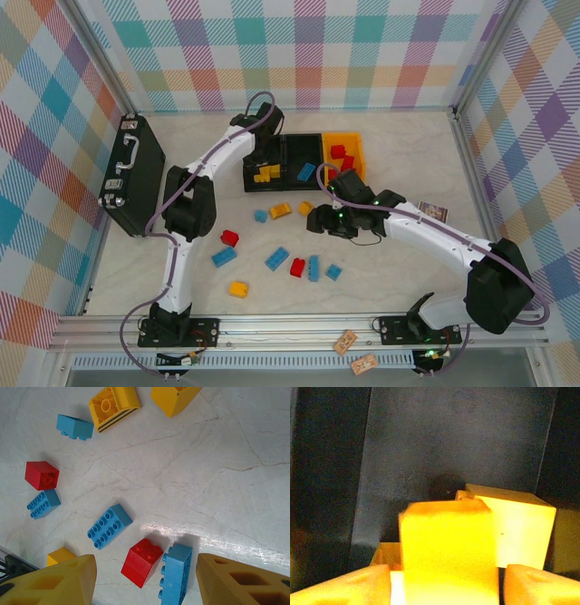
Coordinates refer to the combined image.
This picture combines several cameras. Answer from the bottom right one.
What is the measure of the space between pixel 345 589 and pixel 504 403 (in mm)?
116

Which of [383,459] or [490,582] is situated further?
[383,459]

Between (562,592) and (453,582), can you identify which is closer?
(562,592)

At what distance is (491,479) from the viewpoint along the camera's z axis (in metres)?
0.150

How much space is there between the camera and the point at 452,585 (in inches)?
3.94

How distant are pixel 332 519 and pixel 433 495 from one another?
54 millimetres

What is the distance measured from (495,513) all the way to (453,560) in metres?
0.038

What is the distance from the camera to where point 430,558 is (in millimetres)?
99

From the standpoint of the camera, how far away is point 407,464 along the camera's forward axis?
14.8 centimetres

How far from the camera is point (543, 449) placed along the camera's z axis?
14.6cm

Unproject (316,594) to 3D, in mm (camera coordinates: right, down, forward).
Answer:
(-30, 25, 73)

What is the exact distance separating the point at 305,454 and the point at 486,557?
0.068m

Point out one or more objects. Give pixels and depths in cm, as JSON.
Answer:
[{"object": "yellow brick", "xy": [448, 565], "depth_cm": 9.9}]

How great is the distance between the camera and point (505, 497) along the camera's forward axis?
5.12 inches

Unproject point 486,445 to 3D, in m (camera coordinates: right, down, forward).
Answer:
(0.028, -0.027, 0.146)

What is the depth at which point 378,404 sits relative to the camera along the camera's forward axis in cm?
14.2

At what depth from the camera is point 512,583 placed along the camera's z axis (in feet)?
0.280

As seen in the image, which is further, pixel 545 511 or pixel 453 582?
pixel 545 511
